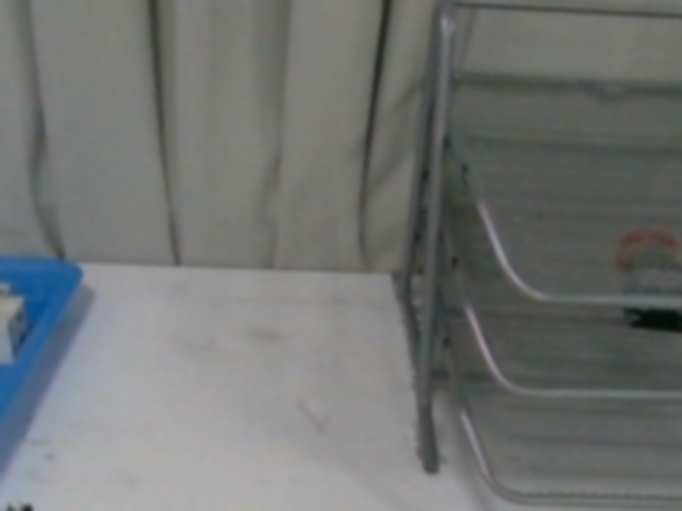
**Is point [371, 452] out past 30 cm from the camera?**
Yep.

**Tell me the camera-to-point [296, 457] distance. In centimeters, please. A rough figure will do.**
51

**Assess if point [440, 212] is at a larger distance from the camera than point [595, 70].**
Nope.

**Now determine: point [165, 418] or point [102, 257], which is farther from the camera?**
point [102, 257]

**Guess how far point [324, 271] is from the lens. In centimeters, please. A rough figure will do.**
75

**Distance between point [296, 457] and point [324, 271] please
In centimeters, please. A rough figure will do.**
26

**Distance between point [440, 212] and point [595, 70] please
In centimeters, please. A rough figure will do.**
23

